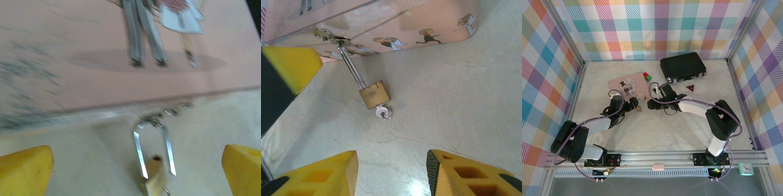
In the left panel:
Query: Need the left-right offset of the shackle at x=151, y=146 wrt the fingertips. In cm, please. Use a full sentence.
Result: The sideways correction needed to align the end effector with the shackle at x=151, y=146 is 1.5 cm right.
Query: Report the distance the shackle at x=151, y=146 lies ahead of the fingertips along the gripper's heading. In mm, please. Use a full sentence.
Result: For the fingertips to be even with the shackle at x=151, y=146, the arm must advance 61 mm.
